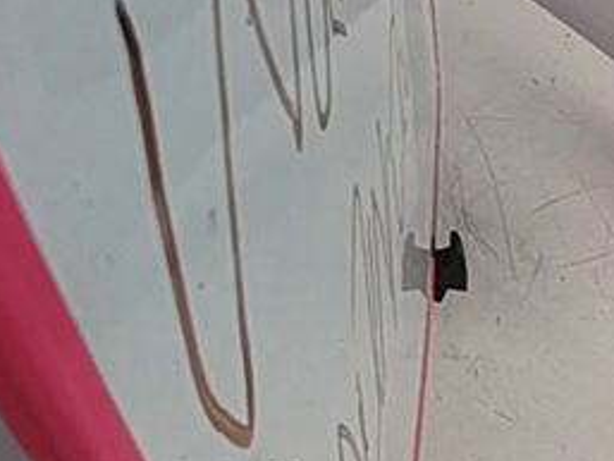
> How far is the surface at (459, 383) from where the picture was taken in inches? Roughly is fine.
15 in
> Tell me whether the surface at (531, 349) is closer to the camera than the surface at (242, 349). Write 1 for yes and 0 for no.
0
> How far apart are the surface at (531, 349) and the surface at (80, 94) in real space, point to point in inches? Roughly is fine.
16 in
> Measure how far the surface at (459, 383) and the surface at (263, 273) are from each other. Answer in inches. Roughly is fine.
12 in
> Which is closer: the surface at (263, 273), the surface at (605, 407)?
the surface at (263, 273)
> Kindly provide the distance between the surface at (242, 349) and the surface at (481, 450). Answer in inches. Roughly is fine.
12 in
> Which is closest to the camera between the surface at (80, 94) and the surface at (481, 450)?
the surface at (80, 94)
